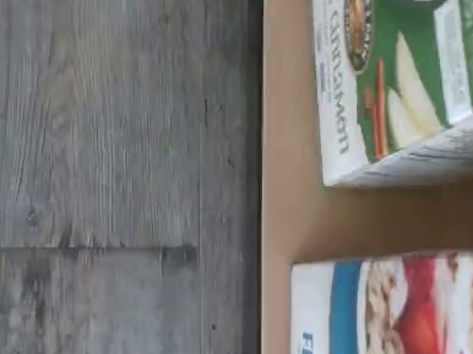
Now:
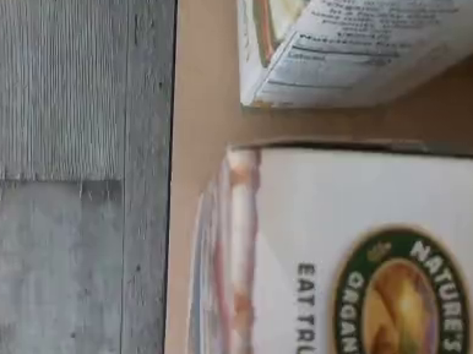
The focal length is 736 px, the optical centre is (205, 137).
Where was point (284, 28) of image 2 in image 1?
[411, 141]
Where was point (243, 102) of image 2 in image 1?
[326, 183]
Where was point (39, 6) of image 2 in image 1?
[121, 92]
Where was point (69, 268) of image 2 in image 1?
[152, 328]
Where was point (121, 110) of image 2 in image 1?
[195, 184]
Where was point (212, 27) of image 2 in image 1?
[294, 118]
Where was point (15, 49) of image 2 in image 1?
[100, 130]
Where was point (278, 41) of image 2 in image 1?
[399, 148]
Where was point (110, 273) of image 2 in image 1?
[189, 332]
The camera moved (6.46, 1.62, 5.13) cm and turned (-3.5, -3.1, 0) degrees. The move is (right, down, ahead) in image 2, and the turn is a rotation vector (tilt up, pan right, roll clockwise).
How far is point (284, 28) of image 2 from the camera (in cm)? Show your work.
Same point in image 1: (411, 141)
Lens distortion: small
Without the rotation = (411, 141) rotated by (3.5, 3.1, 0) degrees = (455, 96)
Disparity in x = 455 − 284 = 171 px
Pixels from centre = 455 − 205 = 250 px
Depth = (focal length × move right − pixels from centre × move ahead) ÷ disparity = (736 × 6.46 − 250 × 5.13) ÷ 171 = (4754.56 − 1282.5) ÷ 171 = 3472.06 ÷ 171 = 20.3 cm
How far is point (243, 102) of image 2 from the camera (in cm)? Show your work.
Same point in image 1: (326, 183)
Lens distortion: small
Without the rotation = (326, 183) rotated by (3.5, 3.1, 0) degrees = (367, 138)
Disparity in x = 367 − 243 = 124 px
Pixels from centre = 367 − 205 = 162 px
Depth = (focal length × move right − pixels from centre × move ahead) ÷ disparity = (736 × 6.46 − 162 × 5.13) ÷ 124 = (4754.56 − 831.06) ÷ 124 = 3923.5 ÷ 124 = 31.6 cm
